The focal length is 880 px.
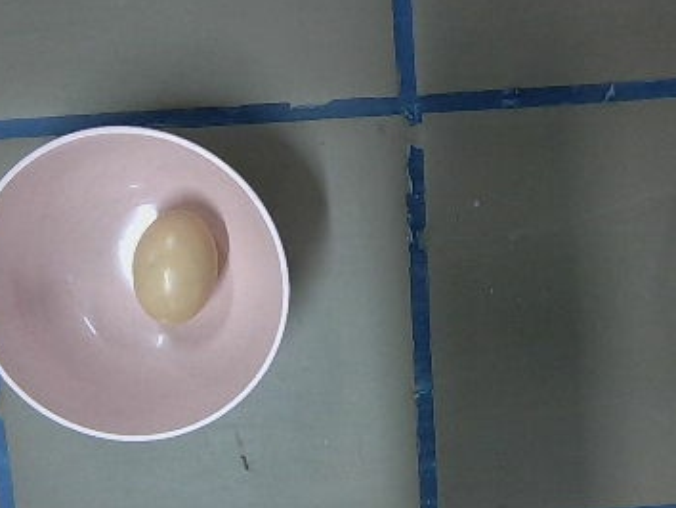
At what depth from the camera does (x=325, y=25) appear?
0.451 metres

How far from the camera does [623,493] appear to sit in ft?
1.629

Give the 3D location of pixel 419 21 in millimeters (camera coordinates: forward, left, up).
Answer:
(450, -42, 119)

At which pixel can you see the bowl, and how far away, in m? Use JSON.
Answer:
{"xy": [52, 331], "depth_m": 0.452}

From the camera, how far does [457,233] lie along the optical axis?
0.471 metres

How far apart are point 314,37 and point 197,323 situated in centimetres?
16.2

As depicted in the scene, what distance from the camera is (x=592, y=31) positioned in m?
0.449

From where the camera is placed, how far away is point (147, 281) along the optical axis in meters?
0.441

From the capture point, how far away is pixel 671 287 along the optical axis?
18.65 inches

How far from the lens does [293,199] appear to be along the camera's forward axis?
0.469m

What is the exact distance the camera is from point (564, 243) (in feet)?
1.543

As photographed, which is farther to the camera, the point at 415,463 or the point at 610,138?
the point at 415,463

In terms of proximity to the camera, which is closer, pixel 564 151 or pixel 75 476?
pixel 564 151

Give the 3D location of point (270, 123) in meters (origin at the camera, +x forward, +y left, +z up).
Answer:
(0.462, 0.035, 0.069)

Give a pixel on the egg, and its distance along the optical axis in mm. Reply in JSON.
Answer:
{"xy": [172, 266], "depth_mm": 438}

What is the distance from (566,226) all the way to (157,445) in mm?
255

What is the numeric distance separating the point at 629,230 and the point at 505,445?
13.7 cm

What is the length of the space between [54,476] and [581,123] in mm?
348
